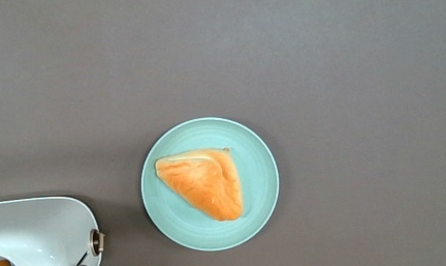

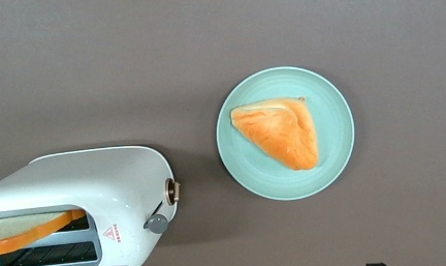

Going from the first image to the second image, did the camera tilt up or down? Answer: down
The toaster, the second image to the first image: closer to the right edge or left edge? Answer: left edge
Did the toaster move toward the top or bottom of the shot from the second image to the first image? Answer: bottom
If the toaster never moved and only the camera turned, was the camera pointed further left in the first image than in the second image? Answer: no
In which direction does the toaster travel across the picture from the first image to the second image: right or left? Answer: right
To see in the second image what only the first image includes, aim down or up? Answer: up
